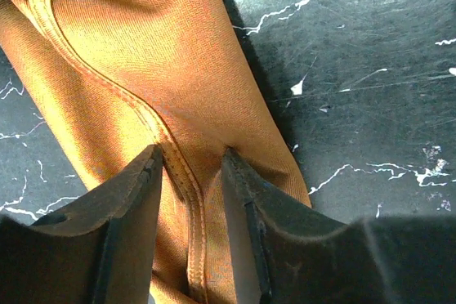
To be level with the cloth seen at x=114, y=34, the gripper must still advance 2.3 cm.
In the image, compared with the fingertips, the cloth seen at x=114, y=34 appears higher.
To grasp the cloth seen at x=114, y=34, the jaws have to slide left.
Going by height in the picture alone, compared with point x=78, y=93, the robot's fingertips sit lower.
